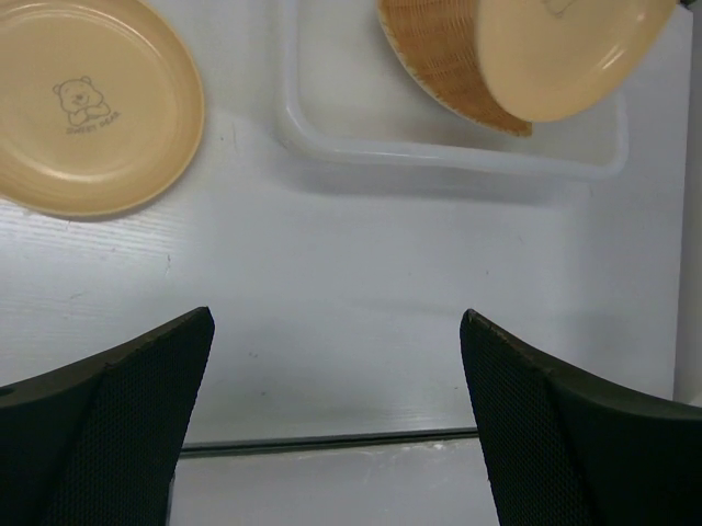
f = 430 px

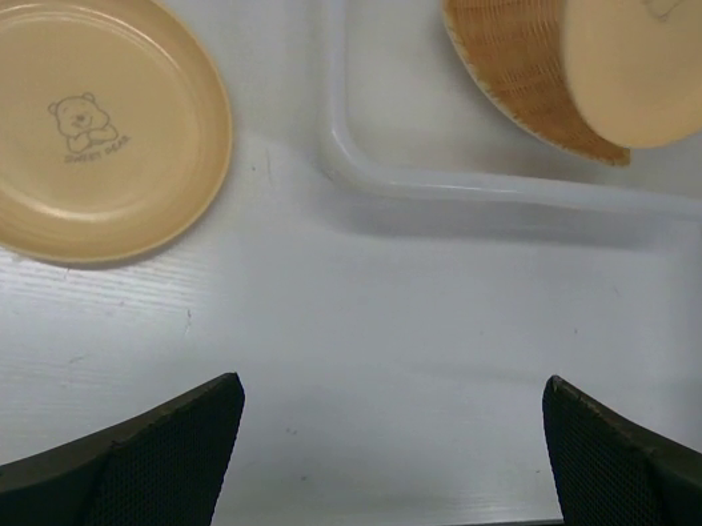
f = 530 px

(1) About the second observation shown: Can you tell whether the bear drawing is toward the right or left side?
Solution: left
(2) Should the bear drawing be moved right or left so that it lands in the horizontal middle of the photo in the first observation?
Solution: right
